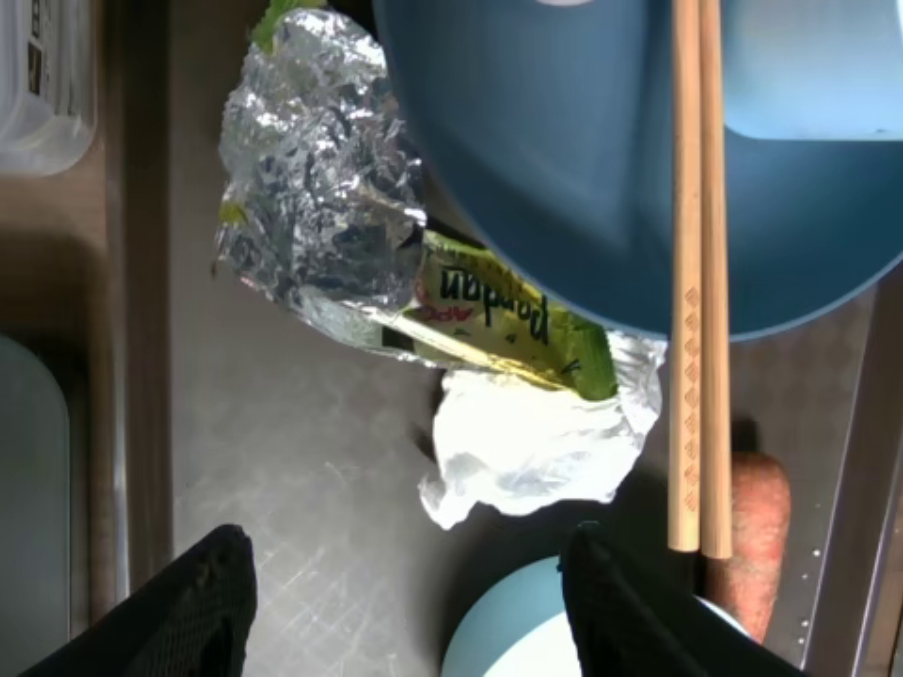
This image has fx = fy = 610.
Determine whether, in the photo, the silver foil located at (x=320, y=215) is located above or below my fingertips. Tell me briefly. In the photo, the silver foil located at (x=320, y=215) is above the fingertips.
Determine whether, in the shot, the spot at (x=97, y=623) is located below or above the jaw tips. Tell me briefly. In the shot, the spot at (x=97, y=623) is below the jaw tips.
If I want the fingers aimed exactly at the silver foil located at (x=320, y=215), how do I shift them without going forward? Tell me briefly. Shift 2.5cm to the left and 2.4cm up.
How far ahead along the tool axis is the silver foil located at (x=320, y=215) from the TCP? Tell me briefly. Still 11.4cm.
